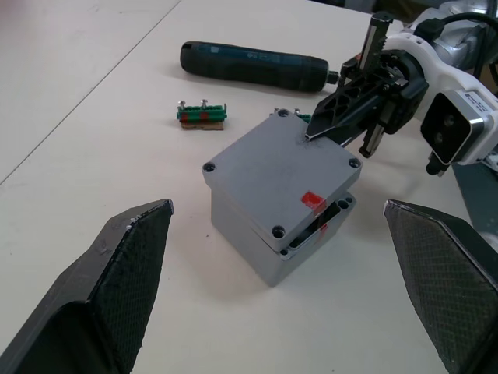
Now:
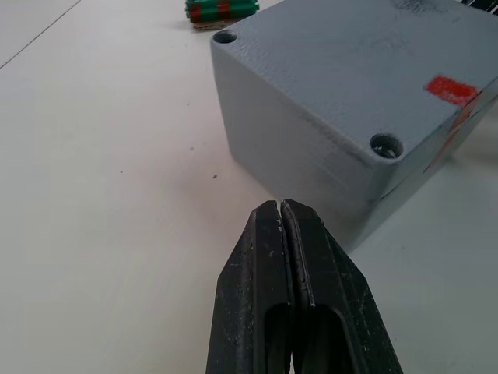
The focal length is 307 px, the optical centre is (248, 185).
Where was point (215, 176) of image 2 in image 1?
[207, 235]
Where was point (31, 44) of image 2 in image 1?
[55, 127]
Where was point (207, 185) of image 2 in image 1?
[202, 242]
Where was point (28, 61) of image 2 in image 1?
[55, 142]
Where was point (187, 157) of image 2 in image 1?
[188, 223]
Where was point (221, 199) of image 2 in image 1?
[212, 251]
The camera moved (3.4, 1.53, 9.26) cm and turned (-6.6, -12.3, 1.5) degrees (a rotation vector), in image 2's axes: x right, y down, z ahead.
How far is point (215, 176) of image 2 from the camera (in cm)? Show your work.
Same point in image 1: (207, 235)
Lens distortion: small
Without the rotation = (207, 235) rotated by (6.6, 12.3, -1.5) degrees = (274, 199)
Parallax in x = 274 − 215 = 59 px
Pixels from centre = 274 − 248 = 26 px
Depth = (focal length × move right − pixels from centre × move ahead) ÷ parallax = (307 × 3.4 − 26 × 9.26) ÷ 59 = (1043.8 − 240.76) ÷ 59 = 803.04 ÷ 59 = 13.6 cm
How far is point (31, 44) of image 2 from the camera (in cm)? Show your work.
Same point in image 1: (55, 127)
Lens distortion: small
Without the rotation = (55, 127) rotated by (6.6, 12.3, -1.5) degrees = (132, 101)
Parallax in x = 132 − 31 = 101 px
Pixels from centre = 132 − 248 = -116 px
Depth = (focal length × move right − pixels from centre × move ahead) ÷ parallax = (307 × 3.4 − (-116) × 9.26) ÷ 101 = (1043.8 − (-1074.16)) ÷ 101 = 2117.96 ÷ 101 = 21.0 cm
